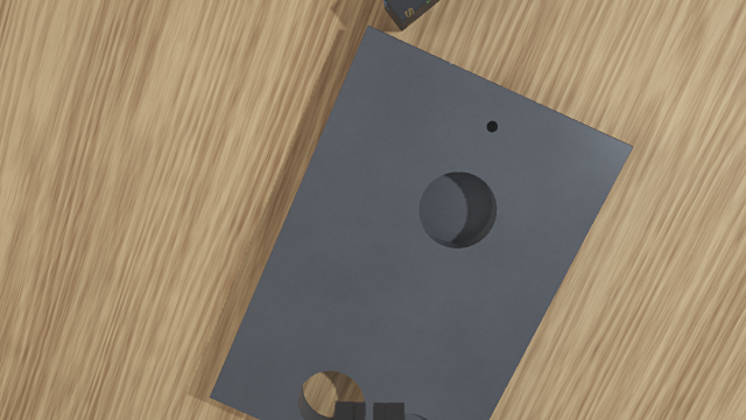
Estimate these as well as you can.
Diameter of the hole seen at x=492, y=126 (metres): 0.005
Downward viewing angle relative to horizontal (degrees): 80
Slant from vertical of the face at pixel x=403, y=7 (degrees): 90
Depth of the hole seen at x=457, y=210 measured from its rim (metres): 0.014
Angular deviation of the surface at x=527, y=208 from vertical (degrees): 90
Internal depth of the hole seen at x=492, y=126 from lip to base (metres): 0.009
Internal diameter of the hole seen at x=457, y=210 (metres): 0.037
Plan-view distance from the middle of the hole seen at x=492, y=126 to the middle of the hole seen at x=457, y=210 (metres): 0.042
